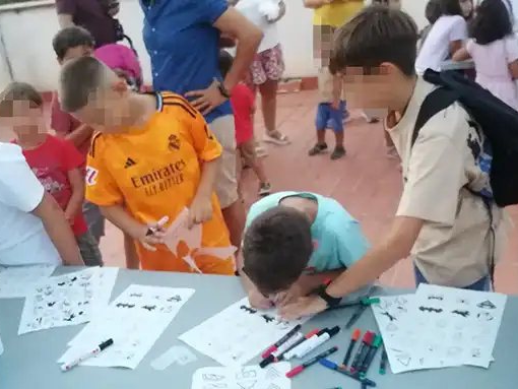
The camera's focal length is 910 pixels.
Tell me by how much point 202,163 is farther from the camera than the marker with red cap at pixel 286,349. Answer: 0.59 metres
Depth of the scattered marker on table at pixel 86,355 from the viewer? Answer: 2.01 metres
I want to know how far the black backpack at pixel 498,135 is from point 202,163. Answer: 0.88 metres
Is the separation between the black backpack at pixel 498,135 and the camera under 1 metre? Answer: No
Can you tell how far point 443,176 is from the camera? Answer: 1.83 metres
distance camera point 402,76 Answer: 1.91 metres
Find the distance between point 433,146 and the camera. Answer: 1.83 metres
